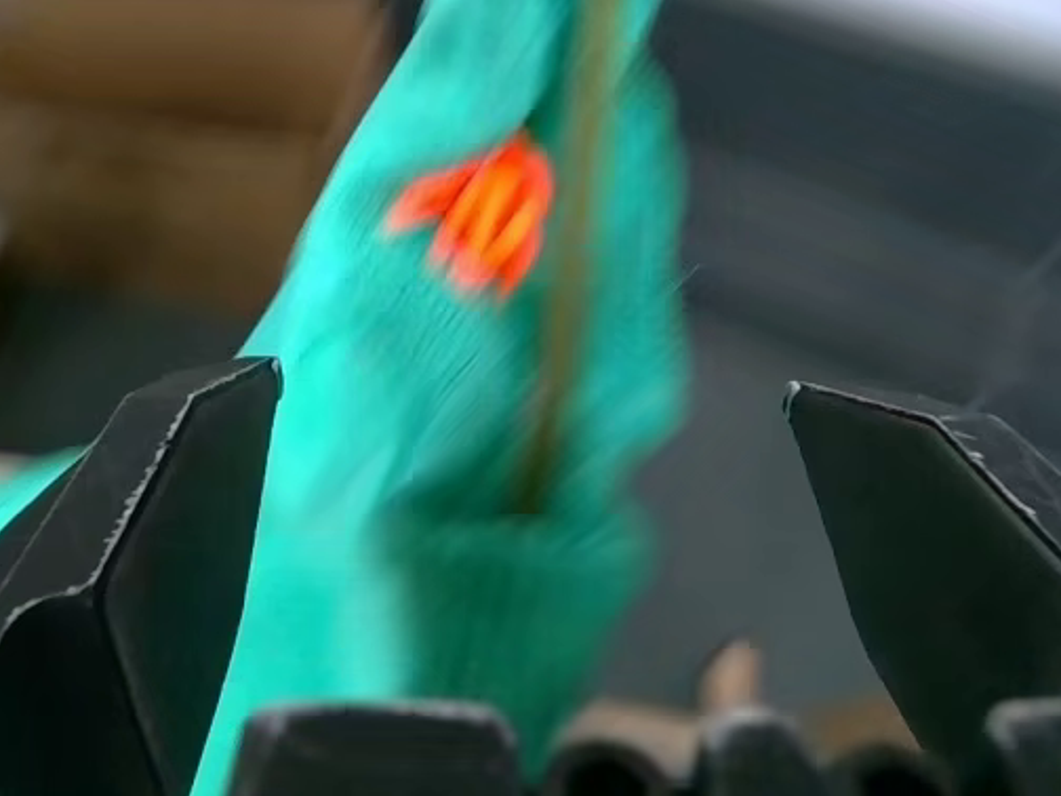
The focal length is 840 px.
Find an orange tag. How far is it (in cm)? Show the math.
Location: (481, 209)
Endpoints: (437, 264), (539, 150)
Apparent size = √((539 − 437)² + (264 − 150)²) = 153 px
True size ≈ 2.4 cm
Distance = focal length × true size ÷ apparent size = 840 × 2.4 ÷ 153 = 13.2 cm
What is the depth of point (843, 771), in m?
0.060
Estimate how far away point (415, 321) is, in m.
0.121
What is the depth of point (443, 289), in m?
0.122
